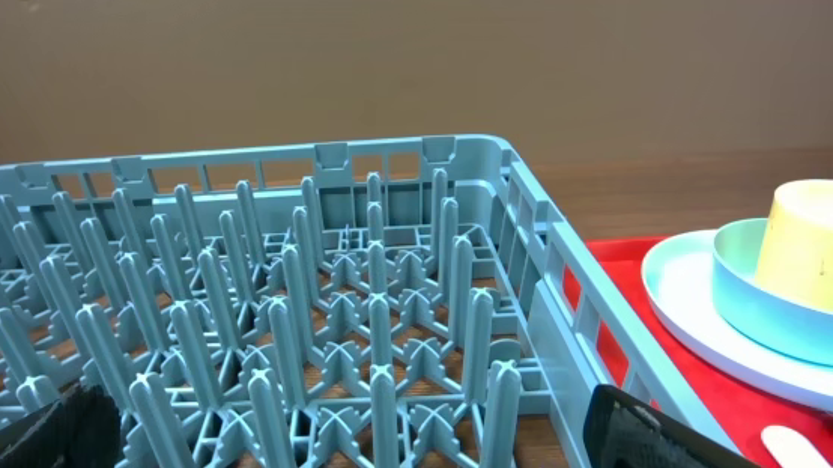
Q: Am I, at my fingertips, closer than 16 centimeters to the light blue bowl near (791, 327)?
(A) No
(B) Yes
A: A
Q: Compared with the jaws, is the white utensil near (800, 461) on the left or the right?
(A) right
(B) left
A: A
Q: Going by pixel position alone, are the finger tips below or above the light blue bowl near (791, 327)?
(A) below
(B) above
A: A
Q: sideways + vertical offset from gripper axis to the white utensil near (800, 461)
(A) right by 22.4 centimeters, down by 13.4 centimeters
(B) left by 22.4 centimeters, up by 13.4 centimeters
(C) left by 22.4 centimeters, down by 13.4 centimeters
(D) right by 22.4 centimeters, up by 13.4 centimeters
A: A
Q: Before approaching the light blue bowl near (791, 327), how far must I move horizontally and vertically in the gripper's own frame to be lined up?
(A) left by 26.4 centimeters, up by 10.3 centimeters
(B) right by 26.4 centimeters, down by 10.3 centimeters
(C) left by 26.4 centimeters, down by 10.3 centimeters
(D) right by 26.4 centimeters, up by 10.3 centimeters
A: B
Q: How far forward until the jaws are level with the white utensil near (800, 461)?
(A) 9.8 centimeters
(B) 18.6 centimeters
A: A
